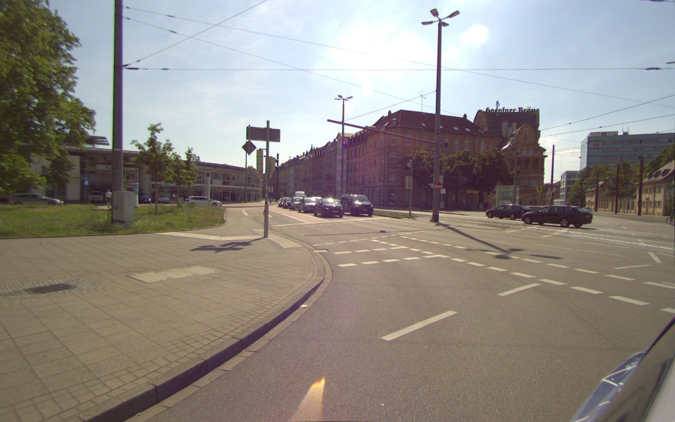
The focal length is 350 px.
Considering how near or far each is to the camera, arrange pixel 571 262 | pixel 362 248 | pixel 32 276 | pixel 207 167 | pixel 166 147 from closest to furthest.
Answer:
1. pixel 32 276
2. pixel 571 262
3. pixel 362 248
4. pixel 166 147
5. pixel 207 167

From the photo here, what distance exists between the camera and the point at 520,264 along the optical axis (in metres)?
8.49

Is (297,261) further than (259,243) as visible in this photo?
No

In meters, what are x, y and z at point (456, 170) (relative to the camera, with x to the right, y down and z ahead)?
(23.03, -6.47, 65.10)

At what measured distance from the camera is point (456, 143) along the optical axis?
72914 millimetres

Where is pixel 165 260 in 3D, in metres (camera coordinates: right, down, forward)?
(-3.81, 1.18, 7.95)

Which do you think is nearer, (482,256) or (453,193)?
(482,256)

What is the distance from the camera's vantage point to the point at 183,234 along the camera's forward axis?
12863 millimetres

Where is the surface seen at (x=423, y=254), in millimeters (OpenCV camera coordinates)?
(2556, 1304, 9892)

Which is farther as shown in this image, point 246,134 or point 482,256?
point 246,134

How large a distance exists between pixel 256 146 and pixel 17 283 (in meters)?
9.17

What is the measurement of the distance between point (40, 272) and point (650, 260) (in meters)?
14.2

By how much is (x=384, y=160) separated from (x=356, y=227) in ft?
177

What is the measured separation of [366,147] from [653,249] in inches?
2716

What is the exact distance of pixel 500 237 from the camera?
14591 mm

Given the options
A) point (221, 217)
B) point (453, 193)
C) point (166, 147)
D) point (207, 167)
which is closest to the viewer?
point (166, 147)

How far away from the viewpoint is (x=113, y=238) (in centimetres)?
1098

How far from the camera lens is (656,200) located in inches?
3119

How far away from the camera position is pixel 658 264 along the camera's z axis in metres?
8.76

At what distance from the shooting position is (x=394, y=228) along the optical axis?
18.6 metres

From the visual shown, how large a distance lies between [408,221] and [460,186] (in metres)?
44.5

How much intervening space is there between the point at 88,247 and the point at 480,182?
65.8 metres

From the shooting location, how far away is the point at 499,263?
8.51 metres
